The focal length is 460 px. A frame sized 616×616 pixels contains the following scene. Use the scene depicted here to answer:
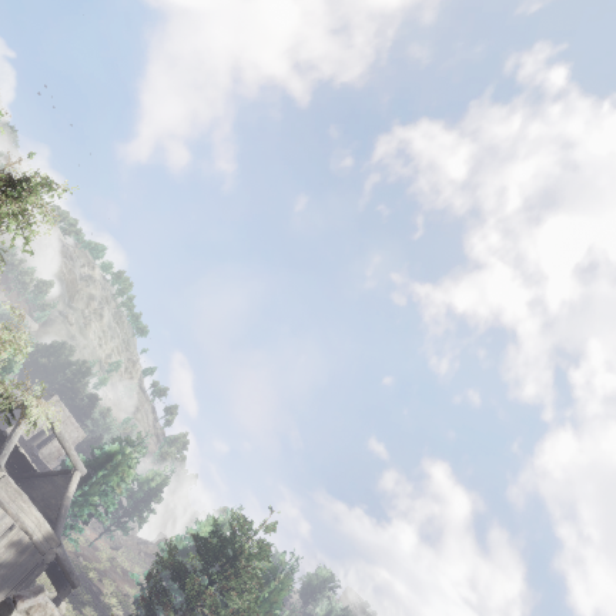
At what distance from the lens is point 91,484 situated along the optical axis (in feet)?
109

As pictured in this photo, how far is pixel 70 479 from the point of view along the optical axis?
2577cm

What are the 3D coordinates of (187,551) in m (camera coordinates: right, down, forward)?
(-9.41, 18.85, 37.53)

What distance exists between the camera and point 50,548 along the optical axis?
21.6 meters

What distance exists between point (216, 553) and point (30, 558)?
798cm

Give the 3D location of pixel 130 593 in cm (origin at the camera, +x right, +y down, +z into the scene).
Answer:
(-1940, 3102, 5293)

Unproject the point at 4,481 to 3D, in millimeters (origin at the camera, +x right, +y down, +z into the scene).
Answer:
(-12794, 7199, 20158)

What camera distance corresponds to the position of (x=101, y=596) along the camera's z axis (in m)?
43.0

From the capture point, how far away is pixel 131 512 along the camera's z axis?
5885 cm

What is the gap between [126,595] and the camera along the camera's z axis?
166 ft

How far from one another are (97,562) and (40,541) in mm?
37188

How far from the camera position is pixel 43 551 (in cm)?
2138

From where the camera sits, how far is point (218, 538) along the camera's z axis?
23.1 meters

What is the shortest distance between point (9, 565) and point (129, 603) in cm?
3391

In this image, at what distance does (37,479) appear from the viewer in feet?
88.6

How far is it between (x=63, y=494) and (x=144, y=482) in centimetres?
3913
